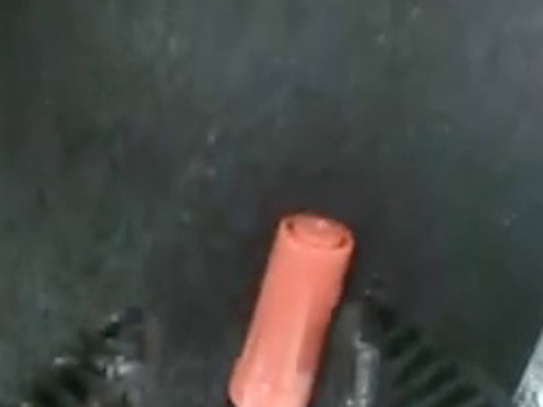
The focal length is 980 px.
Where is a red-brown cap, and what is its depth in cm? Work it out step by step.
Position in the image: (293, 295)
Opposite edges: (254, 307), (328, 330)
Size in pixels = √((328 − 254)² + (330 − 307)²) = 77 px
Physical size ≈ 1.0 cm
Depth = focal length × physical size / size in pixels = 980 × 1.0 / 77 = 12.7 cm
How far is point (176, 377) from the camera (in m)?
0.135
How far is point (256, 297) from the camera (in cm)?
13.0
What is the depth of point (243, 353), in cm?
13.1
